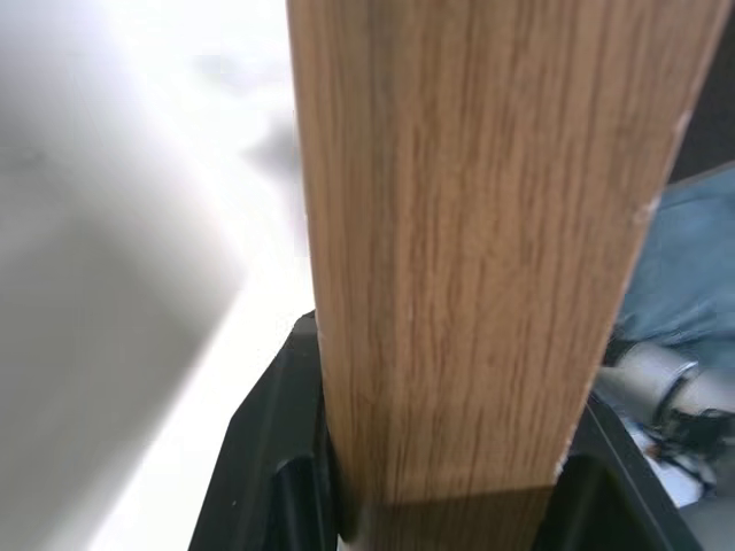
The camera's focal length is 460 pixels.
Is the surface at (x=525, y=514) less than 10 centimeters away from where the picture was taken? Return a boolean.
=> true
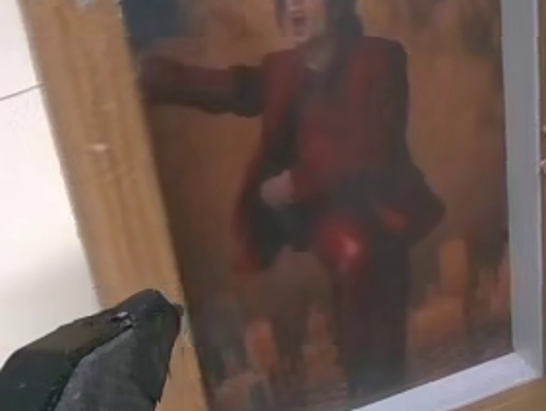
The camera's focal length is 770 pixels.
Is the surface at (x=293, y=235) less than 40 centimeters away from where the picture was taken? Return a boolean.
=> true
